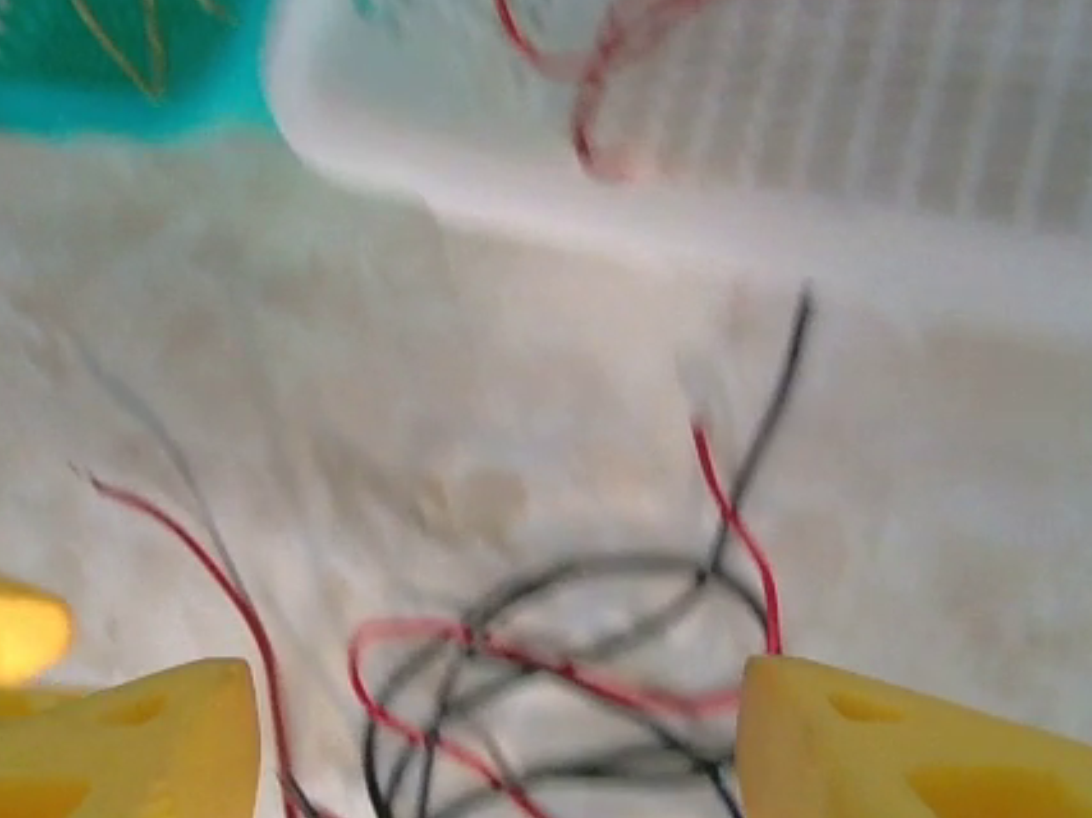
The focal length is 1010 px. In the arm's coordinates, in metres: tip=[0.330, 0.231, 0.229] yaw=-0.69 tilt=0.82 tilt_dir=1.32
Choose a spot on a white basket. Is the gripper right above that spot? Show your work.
White basket: at (1067, 144)
Where the gripper would land: (809, 635)
Gap right in the image ≈ 0.082 m
Gap up in the image ≈ 0.130 m
Image right, in the arm's axes = (cos(yaw), sin(yaw)) = (cos(-0.69), sin(-0.69)) = (0.771, -0.637)
Image up, in the arm's axes = (-sin(yaw), cos(yaw)) = (0.637, 0.771)
Move = gap right × image right + gap up × image up = 0.082 × (0.771, -0.637) + 0.130 × (0.637, 0.771) = (0.146, 0.048) m
Target = tip + move = (0.330, 0.231) + (0.146, 0.048) = (0.476, 0.279) m
Distance to move = √(0.146² + 0.048²) = 0.154 m
Lined up (within 0.02 m)? 0.154 ≥ 0.02, so no
